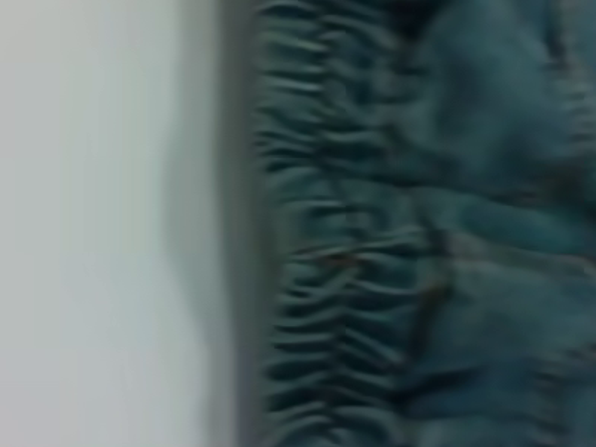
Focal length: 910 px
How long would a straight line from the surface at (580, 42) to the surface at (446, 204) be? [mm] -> 111
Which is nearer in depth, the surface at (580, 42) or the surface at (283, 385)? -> surface at (283, 385)
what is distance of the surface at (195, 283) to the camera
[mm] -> 220
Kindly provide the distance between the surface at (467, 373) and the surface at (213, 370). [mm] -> 74
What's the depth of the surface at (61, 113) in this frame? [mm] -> 206
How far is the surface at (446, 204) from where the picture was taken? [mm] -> 253
